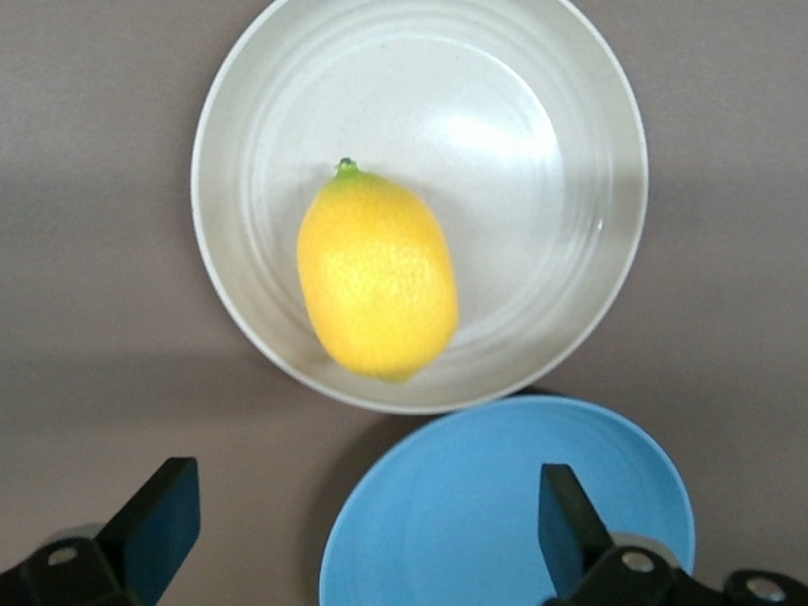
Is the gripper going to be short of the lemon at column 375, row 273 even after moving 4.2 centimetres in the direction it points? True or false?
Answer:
true
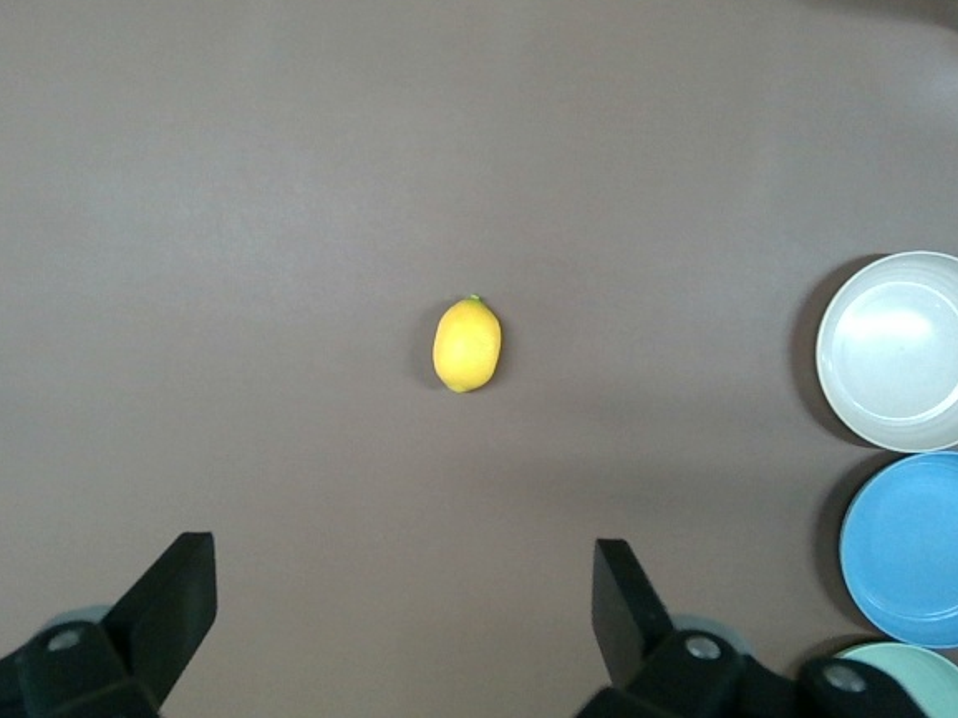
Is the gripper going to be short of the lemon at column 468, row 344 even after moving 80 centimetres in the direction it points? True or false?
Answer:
false
